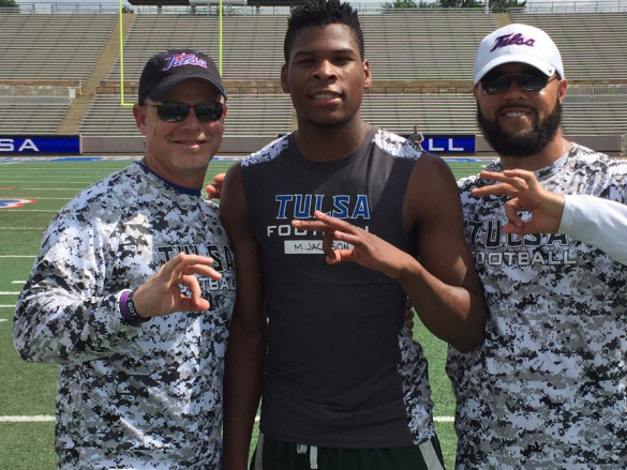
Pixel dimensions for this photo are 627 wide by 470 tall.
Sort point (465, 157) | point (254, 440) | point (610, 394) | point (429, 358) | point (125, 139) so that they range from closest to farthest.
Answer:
point (610, 394)
point (254, 440)
point (429, 358)
point (465, 157)
point (125, 139)

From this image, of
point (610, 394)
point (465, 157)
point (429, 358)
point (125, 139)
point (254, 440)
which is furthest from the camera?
point (125, 139)

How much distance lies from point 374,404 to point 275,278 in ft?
1.47

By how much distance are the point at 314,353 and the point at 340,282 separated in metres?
0.21

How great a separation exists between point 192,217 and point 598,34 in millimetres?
42514

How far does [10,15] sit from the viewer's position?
44.2 metres

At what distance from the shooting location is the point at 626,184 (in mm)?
2149

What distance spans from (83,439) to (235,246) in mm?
676

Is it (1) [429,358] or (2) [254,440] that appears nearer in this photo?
(2) [254,440]

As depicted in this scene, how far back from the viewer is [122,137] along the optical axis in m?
30.4

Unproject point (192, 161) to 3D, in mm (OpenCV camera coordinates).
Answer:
(-344, -210, 2280)

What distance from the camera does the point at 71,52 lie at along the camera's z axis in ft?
132

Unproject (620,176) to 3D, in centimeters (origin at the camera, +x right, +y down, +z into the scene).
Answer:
(84, -16, 217)

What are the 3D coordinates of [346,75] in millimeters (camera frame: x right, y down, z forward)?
(91, -437, 2190)

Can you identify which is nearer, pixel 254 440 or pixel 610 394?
pixel 610 394

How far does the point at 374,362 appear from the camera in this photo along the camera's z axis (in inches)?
87.7

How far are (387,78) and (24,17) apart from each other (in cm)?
2082

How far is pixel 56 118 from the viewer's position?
34675 millimetres

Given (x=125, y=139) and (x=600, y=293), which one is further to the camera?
(x=125, y=139)

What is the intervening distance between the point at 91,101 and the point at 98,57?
4606 millimetres

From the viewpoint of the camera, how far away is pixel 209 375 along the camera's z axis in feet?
7.33

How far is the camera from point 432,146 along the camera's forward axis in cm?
2746

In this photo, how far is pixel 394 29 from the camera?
4271 cm
